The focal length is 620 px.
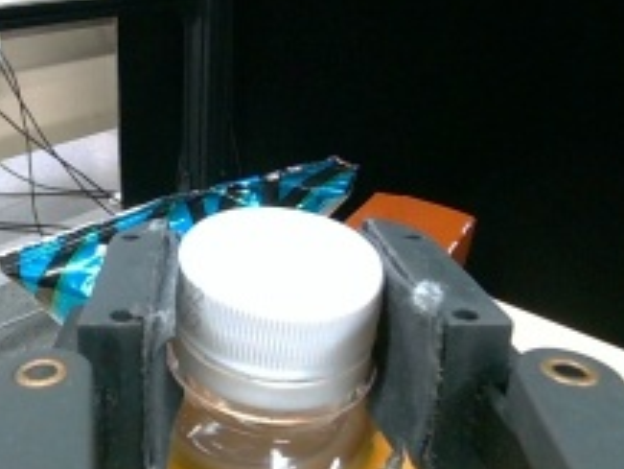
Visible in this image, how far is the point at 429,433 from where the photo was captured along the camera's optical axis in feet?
0.248

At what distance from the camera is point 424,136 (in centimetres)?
125.5

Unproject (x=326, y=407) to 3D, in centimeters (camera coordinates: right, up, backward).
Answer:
(0.1, -2.1, -7.7)

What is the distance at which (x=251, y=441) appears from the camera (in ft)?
0.252

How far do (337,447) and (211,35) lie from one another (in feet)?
4.469

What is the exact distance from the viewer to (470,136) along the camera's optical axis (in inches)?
47.59

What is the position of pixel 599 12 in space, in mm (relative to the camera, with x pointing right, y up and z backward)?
(441, 346, -1042)

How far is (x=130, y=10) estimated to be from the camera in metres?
1.170

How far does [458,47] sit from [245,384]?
46.30 inches

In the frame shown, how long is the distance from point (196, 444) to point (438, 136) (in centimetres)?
120.9

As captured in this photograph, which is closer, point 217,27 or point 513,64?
point 513,64

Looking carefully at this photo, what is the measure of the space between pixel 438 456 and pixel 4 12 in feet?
3.613

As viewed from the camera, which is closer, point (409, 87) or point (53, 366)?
point (53, 366)

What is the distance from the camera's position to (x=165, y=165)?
4.932ft

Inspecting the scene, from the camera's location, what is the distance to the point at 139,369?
0.226 feet

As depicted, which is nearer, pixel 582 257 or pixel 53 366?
pixel 53 366

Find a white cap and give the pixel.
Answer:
[274, 277]

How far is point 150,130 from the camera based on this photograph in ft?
4.693
